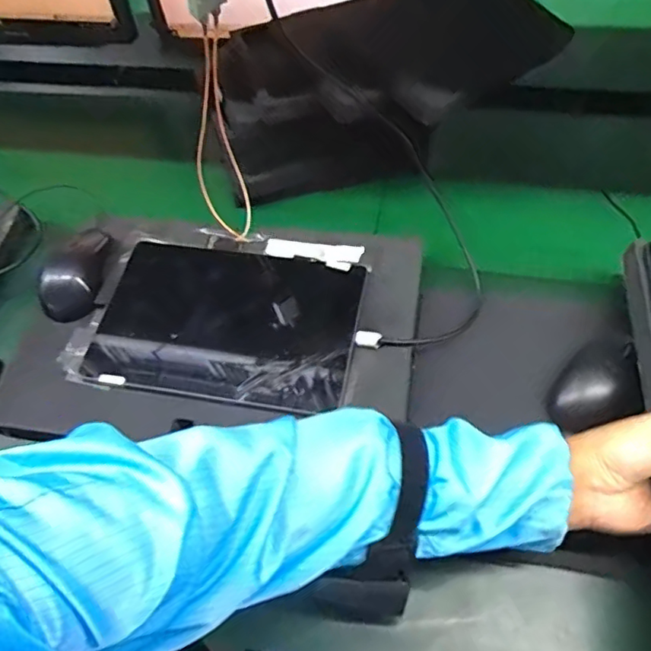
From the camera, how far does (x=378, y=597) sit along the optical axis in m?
0.432

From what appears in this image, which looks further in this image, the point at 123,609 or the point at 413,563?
the point at 413,563

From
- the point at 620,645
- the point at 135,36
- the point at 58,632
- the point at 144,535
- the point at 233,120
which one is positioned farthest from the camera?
the point at 135,36

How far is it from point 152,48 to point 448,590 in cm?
82.7

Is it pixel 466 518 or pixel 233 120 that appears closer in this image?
pixel 466 518

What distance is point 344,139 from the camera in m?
0.652

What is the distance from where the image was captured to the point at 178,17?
0.791 m

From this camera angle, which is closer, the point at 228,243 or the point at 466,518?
the point at 466,518

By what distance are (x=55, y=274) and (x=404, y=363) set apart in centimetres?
35.8

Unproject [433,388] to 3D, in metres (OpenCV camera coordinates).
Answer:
(0.117, 0.068, 0.636)

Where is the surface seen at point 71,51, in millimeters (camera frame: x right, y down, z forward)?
(-373, -402, 860)

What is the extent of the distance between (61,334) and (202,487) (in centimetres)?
31.6

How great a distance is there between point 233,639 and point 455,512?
0.391 m

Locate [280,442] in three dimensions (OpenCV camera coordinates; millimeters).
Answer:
(-28, 73, 367)

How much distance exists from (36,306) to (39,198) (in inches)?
5.73

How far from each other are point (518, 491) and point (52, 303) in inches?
18.27

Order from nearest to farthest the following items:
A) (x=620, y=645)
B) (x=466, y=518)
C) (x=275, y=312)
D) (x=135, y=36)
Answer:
(x=466, y=518)
(x=620, y=645)
(x=275, y=312)
(x=135, y=36)

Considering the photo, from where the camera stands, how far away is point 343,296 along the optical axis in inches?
22.26

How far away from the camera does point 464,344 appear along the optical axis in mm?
620

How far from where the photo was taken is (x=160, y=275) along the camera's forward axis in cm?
60.1

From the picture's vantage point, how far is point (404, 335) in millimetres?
552

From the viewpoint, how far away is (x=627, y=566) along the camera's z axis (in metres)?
0.453

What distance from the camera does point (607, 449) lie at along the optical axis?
1.359 feet
